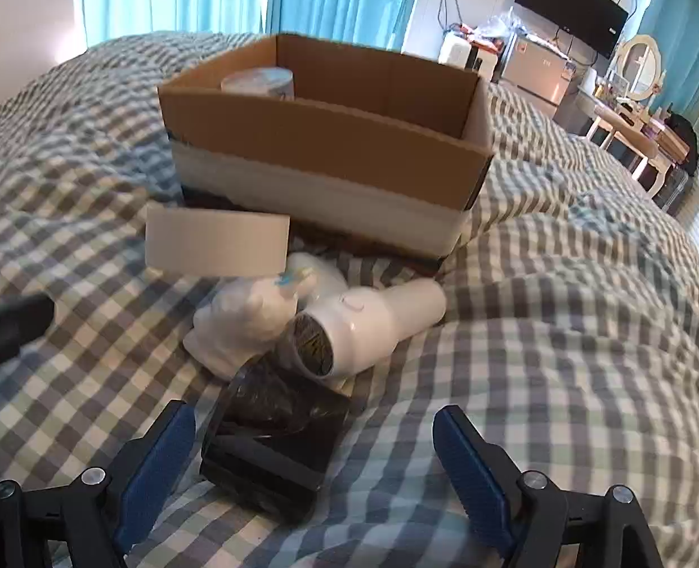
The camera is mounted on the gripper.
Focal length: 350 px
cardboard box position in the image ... [327, 159]
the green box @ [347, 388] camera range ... No green box in this image.
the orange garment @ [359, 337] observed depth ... Not in this picture.
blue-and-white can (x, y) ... Can't see any blue-and-white can.
